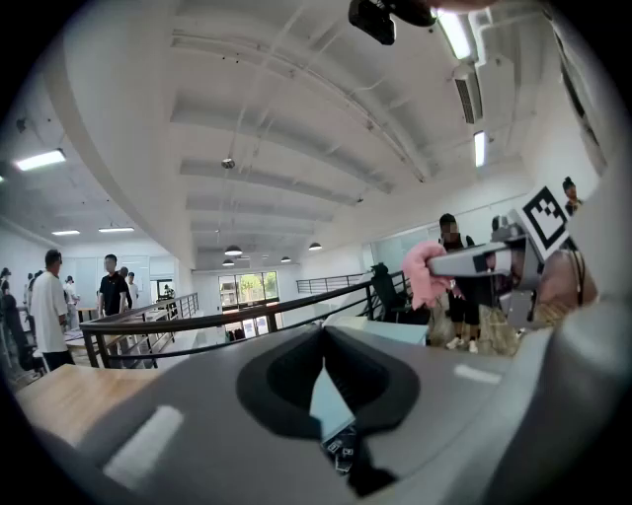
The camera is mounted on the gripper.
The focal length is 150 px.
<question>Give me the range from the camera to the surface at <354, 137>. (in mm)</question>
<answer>2634 mm</answer>
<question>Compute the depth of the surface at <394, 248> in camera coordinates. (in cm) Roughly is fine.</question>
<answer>666 cm</answer>
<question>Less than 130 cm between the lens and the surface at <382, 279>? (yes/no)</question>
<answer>No</answer>
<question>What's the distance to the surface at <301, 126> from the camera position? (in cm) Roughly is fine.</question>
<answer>227 cm</answer>
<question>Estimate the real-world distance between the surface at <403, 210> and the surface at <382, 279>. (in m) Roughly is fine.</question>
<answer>3.81 m</answer>
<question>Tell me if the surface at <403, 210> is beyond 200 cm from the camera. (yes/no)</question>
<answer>Yes</answer>
